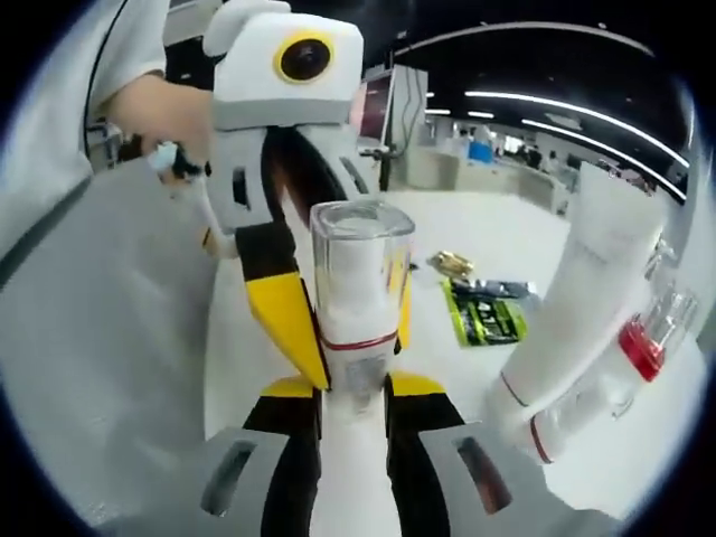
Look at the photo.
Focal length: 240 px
The spot at [444, 79] is at a depth of 3.479 metres.
Seen from the camera, the spot at [495, 132] lies at a depth of 3.621 metres.
From the camera's viewpoint, the farther of the spot at [250, 401] and the spot at [430, 74] is the spot at [430, 74].
From the lens, the spot at [500, 307] is about 0.252 metres away.
